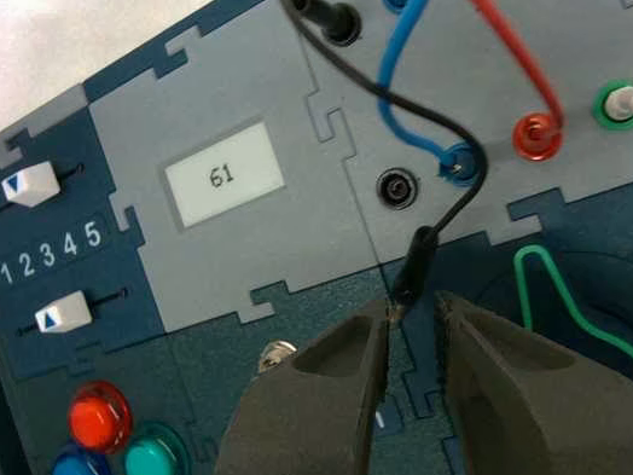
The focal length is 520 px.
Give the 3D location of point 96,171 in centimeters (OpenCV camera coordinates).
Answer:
(-9.3, -2.9, 23.0)

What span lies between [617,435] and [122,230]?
8.04 inches

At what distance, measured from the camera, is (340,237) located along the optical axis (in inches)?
7.15

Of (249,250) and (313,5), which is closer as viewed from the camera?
(313,5)

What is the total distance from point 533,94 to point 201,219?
0.13m

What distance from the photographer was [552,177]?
0.478 feet

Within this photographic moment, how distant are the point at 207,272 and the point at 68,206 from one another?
0.08 m

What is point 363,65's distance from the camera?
16.8cm

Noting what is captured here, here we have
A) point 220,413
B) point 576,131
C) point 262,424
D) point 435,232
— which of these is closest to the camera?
point 262,424

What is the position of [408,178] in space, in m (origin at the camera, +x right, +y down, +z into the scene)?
(0.030, -0.019, 0.165)

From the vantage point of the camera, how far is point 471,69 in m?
0.15

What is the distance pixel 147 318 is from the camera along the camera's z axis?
0.23 m

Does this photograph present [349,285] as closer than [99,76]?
Yes

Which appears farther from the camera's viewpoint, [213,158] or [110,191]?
[110,191]

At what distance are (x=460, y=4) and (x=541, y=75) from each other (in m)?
0.03

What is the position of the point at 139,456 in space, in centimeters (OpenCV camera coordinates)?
(-7.3, 9.2, 22.9)

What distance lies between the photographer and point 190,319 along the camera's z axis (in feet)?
0.71

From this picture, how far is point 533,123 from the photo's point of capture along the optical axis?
144 millimetres

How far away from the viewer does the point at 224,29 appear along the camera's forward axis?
192 mm

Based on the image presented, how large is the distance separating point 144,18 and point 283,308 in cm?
22.2

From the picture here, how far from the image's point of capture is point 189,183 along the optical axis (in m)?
0.21

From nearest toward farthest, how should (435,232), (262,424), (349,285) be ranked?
(262,424)
(435,232)
(349,285)

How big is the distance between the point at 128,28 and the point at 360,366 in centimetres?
30.6
